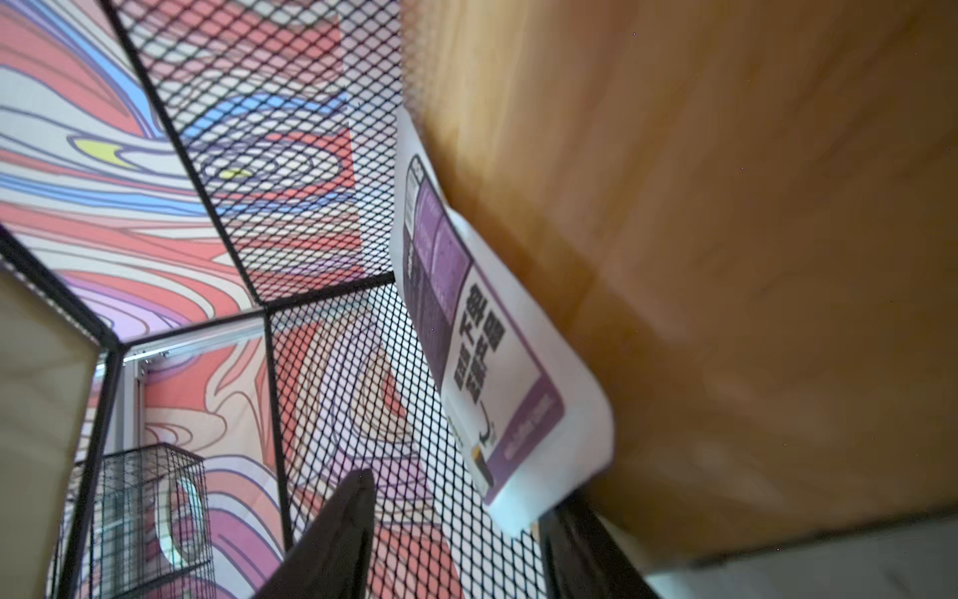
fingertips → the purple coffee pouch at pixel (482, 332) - 0.04 metres.
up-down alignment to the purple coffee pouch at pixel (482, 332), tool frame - Up 0.04 metres.
